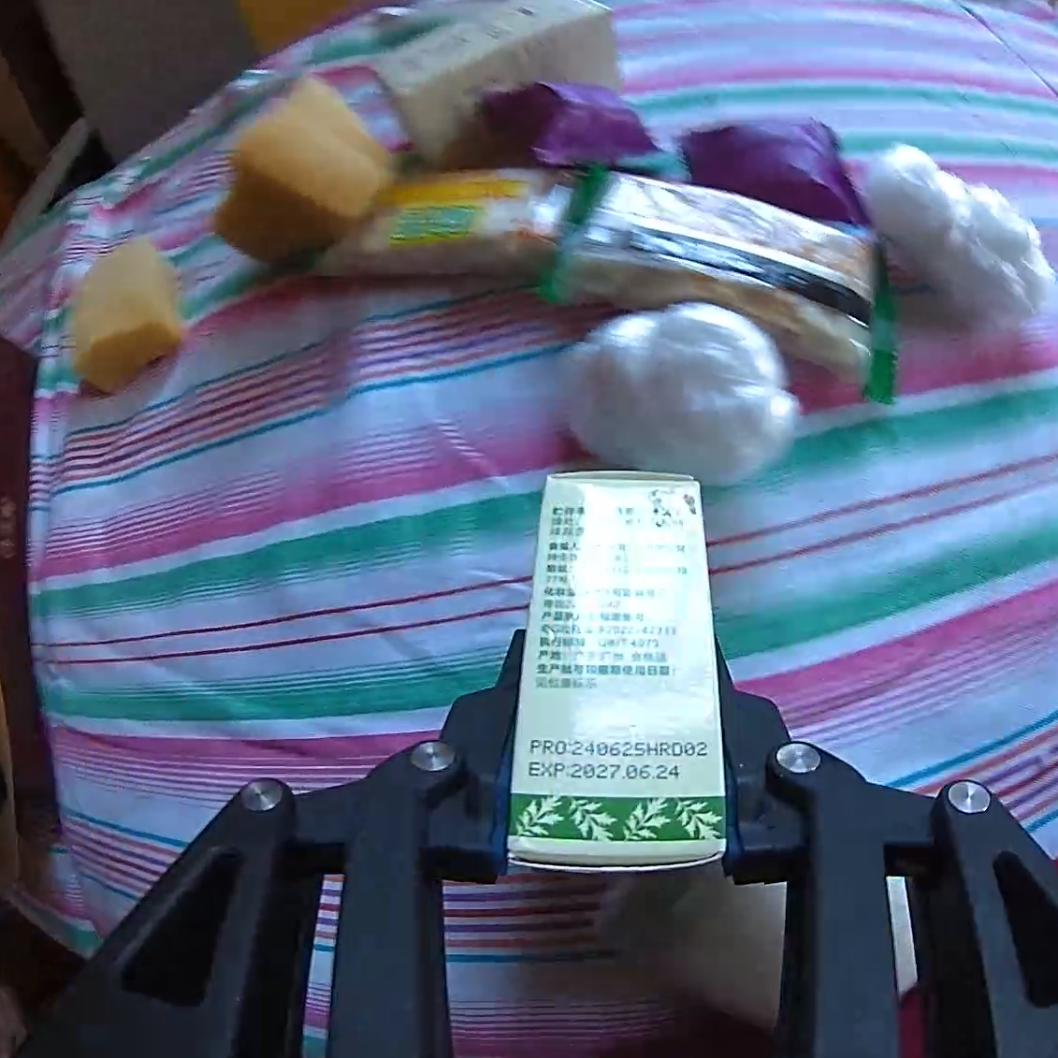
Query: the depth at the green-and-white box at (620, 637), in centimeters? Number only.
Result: 9.0
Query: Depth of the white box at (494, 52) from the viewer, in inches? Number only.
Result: 6.9
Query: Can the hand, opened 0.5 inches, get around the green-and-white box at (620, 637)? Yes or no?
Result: no
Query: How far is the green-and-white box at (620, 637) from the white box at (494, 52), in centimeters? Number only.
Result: 22.1
